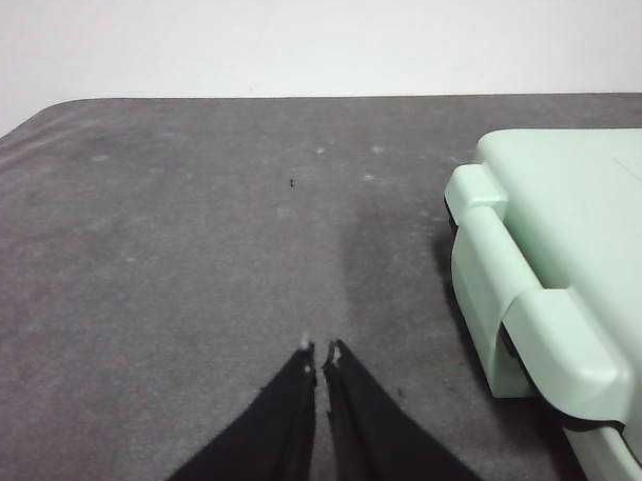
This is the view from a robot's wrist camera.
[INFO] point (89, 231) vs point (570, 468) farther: point (89, 231)
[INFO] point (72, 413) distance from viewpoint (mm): 244
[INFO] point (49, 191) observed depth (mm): 447
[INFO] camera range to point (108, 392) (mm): 254
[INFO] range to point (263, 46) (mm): 648
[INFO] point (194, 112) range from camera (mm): 637
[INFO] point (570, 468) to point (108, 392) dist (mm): 229
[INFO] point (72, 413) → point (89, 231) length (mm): 184
